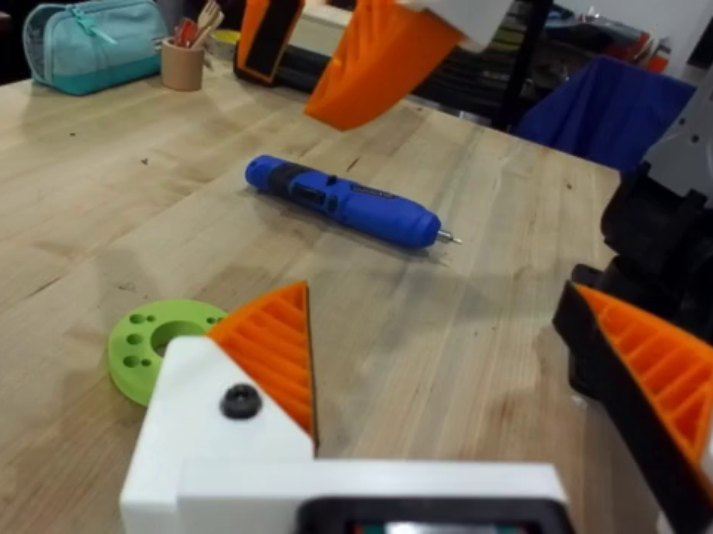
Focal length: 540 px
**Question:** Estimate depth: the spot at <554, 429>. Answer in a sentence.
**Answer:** In this image, the depth of the spot at <554, 429> is roughly 16 inches.

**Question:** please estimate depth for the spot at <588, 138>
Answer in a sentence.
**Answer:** Judging by eye, the spot at <588, 138> is 56 inches from the camera.

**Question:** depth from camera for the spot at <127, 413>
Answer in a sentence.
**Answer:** From the lens, the spot at <127, 413> is about 12 inches away.

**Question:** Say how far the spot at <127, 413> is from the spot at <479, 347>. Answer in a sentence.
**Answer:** distance from the spot at <127, 413> to the spot at <479, 347> is roughly 11 inches

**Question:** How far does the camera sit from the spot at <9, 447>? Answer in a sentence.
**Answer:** The estimated depth of the spot at <9, 447> from the camera is 11 inches.

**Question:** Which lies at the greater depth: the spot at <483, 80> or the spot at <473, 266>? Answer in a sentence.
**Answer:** Ranking the spot at <483, 80> and the spot at <473, 266> by depth, the farther comes out as the spot at <483, 80>.

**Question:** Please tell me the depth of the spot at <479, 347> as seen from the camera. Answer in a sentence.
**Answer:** The camera depth at the spot at <479, 347> is 18 inches.

